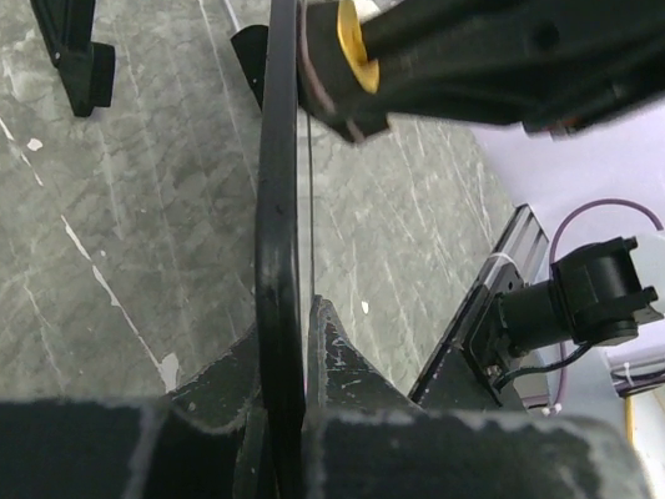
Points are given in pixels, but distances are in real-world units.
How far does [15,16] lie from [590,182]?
0.71 meters

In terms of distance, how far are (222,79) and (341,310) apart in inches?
7.29

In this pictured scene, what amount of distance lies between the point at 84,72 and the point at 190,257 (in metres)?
0.11

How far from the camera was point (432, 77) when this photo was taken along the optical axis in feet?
0.57

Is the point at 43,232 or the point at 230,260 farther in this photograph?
the point at 230,260

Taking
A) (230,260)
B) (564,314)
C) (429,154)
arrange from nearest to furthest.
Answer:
1. (230,260)
2. (564,314)
3. (429,154)

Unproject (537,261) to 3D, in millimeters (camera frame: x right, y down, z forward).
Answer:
(279, 16, 734)

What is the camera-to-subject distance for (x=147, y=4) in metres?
0.35

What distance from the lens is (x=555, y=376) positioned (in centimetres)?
62.7

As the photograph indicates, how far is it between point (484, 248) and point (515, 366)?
0.14 m

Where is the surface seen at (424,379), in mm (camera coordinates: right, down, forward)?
(74, 105, 436)

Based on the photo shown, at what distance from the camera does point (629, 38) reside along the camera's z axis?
13.7 centimetres

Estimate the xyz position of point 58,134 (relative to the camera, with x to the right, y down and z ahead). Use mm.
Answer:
(-138, -58, 268)

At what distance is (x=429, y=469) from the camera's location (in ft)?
0.10

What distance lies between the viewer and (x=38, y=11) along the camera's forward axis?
280 mm

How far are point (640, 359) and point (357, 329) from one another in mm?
610

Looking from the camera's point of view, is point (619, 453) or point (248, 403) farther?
point (248, 403)

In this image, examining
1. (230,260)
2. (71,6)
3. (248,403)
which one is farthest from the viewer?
(230,260)

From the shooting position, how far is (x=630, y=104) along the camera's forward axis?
175 millimetres

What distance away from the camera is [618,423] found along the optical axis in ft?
2.46

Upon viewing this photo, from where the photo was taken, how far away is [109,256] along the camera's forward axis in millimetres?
265

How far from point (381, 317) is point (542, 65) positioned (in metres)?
0.28

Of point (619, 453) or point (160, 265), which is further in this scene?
point (160, 265)
